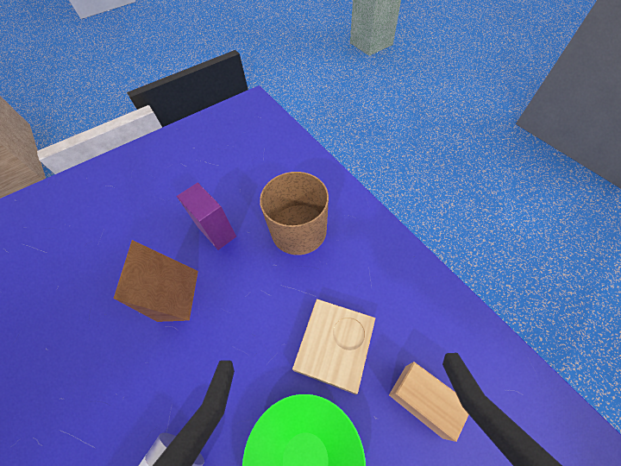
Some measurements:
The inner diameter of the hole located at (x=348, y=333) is 30 mm.
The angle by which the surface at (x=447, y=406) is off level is 0°.
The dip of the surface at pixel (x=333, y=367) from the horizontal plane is 0°.
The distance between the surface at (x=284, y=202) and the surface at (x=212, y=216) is 90 mm.
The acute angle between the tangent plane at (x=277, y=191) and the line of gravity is 2°.
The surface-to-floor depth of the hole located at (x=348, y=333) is 3 mm.
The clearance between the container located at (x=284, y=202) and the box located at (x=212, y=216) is 41 mm.
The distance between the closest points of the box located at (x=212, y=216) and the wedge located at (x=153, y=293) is 32 mm.
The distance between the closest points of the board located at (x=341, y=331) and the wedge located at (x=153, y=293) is 122 mm.
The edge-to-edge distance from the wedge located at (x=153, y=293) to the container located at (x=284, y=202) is 92 mm.
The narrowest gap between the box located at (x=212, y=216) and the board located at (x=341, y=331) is 129 mm.
